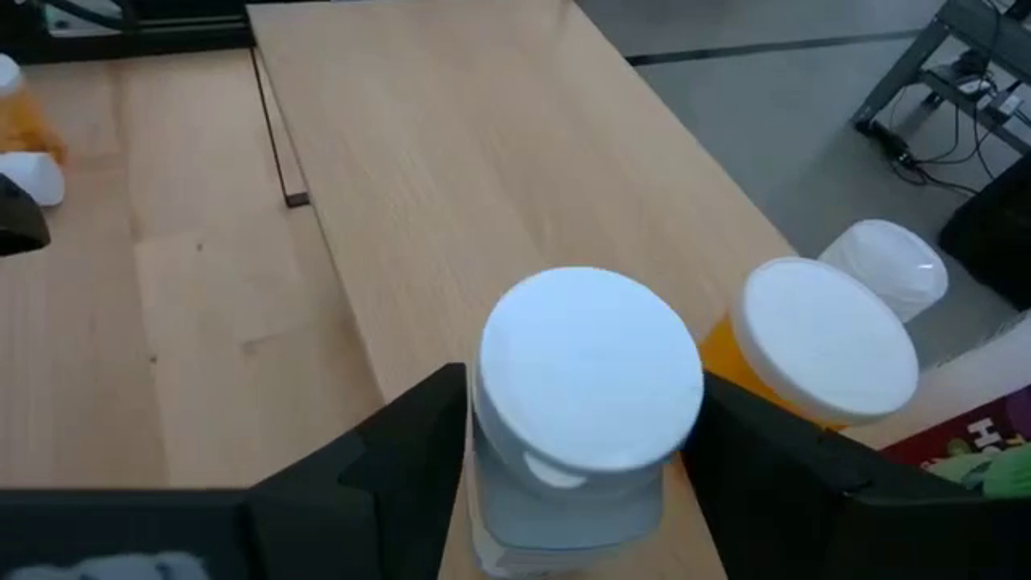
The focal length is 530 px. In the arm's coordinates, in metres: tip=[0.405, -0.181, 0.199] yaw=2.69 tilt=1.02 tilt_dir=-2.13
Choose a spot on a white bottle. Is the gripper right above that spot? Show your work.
White bottle: at (588, 401)
Spot straight below the gripper: (569, 381)
Offset right in the picture ~ -0.005 m (measured parallel to the ground, though from here the point appears right of the landing spot)
Offset up in the picture ~ -0.018 m
Picture right, in the arm's axes = (cos(yaw), sin(yaw)) = (cos(2.69), sin(2.69)) = (-0.900, 0.436)
Picture up, in the arm's axes = (-sin(yaw), cos(yaw)) = (-0.436, -0.900)
Move = offset right * picture right + offset up * picture up = -0.005 * (-0.900, 0.436) + (-0.018) * (-0.436, -0.900) = (0.012, 0.014) m
Goal = tip + move = (0.405, -0.181) + (0.012, 0.014) = (0.417, -0.167) m
Distance to move = sqrt(0.012**2 + 0.014**2) = 0.018 m
Lined up (within 0.02 m)? 0.018 < 0.02, so yes
